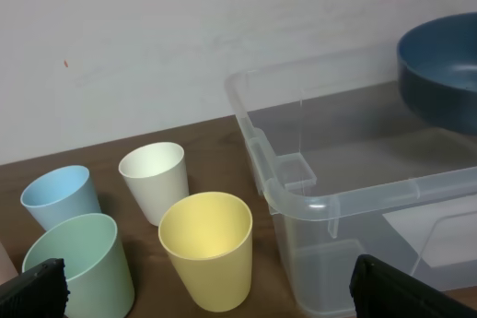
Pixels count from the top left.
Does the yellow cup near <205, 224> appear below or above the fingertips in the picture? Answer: In the picture, the yellow cup near <205, 224> is above the fingertips.
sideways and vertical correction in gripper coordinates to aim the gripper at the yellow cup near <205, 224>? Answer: Aligning the claw with the yellow cup near <205, 224> in the gripper's frame takes 3 millimetres right and 100 millimetres down.
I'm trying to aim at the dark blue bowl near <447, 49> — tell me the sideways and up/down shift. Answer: To aim the arm at the dark blue bowl, jog it 280 millimetres right and 44 millimetres up.
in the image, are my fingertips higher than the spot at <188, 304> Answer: Yes.
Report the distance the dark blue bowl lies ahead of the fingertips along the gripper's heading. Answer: The forward offset of the dark blue bowl from the gripper's fingertips along the tool axis is 294 millimetres.
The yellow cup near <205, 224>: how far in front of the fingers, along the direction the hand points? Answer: The yellow cup near <205, 224> lies ahead of the gripper tips, along the gripper axis, by 158 millimetres.
